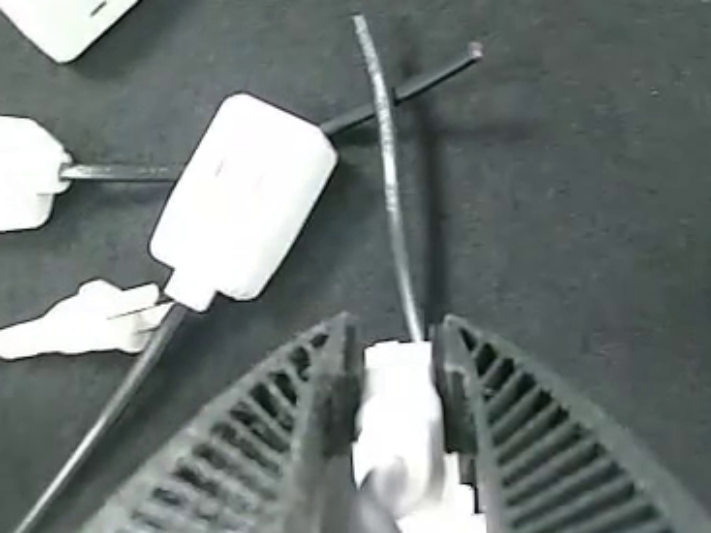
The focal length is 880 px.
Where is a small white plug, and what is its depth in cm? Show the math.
Position in the image: (107, 318)
Endpoints: (78, 292), (81, 354)
Size in the image = sqrt((81 - 78)^2 + (354 - 292)^2) = 62 px
Real size: about 1.7 cm
Distance from the camera = focal length * real size / size in the image = 880 * 1.7 / 62 = 24.1 cm
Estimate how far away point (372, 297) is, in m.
0.234
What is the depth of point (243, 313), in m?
0.239
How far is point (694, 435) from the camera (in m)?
0.210
